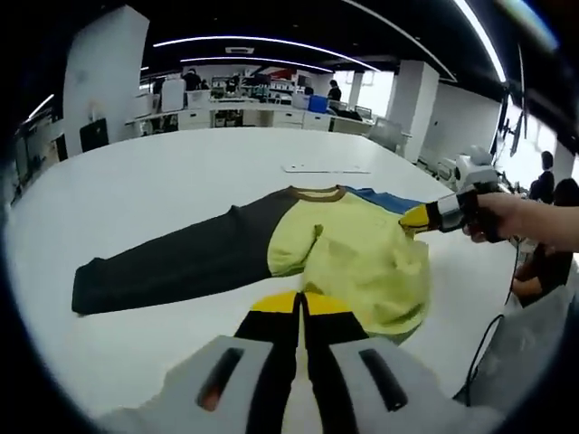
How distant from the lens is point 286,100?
5.025 metres

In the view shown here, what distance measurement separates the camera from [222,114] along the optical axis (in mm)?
3828

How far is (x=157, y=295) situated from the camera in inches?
6.38

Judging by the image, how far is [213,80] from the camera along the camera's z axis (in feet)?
14.177

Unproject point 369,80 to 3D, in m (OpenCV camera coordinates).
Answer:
(2.265, -4.194, 4.663)

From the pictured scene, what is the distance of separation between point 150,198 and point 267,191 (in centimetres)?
26.2

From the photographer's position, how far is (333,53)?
3.855 m

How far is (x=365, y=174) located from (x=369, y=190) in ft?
0.477

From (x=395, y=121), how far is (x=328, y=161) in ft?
13.762

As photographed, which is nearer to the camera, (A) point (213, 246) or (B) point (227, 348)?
(B) point (227, 348)

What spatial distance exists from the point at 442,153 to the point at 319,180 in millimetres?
4887

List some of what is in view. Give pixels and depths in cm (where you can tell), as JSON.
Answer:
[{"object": "brown collar", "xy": [315, 193], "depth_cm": 40.4}, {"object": "white table", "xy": [163, 181], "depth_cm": 38.1}, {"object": "garment", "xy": [348, 258]}, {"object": "blue sleeve", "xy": [384, 199], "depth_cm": 43.2}, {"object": "dark grey sleeve", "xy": [172, 262], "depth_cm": 20.3}]

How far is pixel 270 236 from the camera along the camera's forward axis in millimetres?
277

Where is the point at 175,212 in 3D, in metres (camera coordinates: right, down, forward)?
(-0.222, -0.001, 0.296)

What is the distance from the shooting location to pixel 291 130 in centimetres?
96.2

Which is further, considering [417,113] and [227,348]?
[417,113]

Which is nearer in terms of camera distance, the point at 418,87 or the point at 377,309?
the point at 377,309

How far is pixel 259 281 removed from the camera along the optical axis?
216 millimetres
